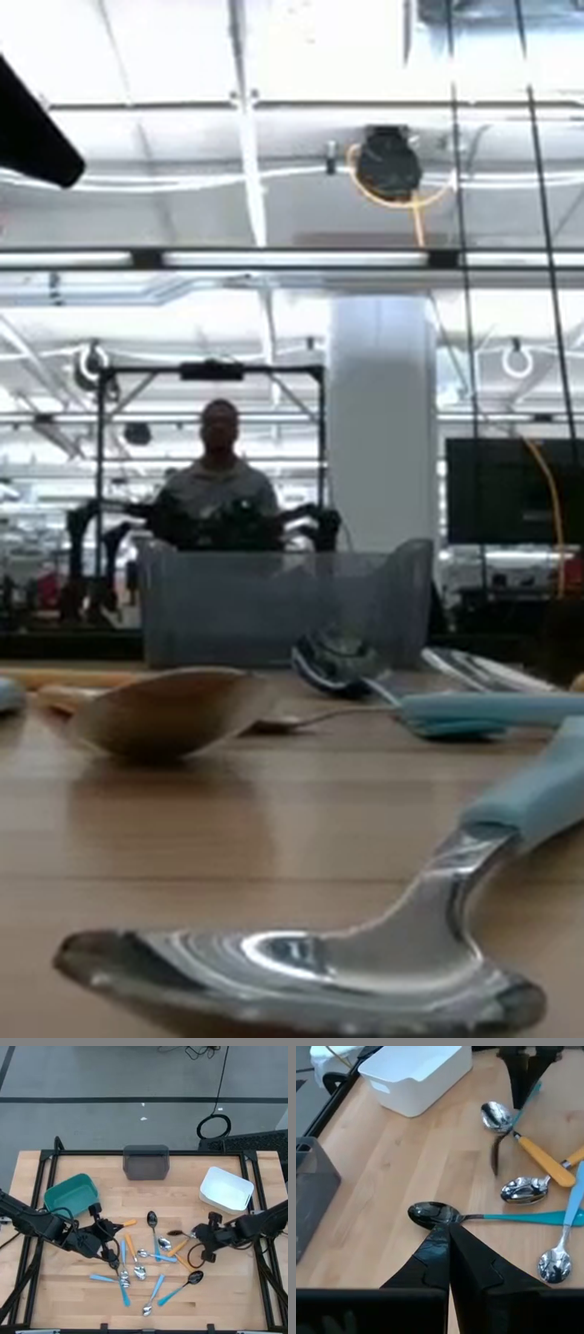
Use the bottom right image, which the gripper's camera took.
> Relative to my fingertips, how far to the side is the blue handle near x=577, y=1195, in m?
0.165 m right.
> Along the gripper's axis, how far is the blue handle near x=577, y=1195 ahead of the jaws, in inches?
Around 6.8 in.
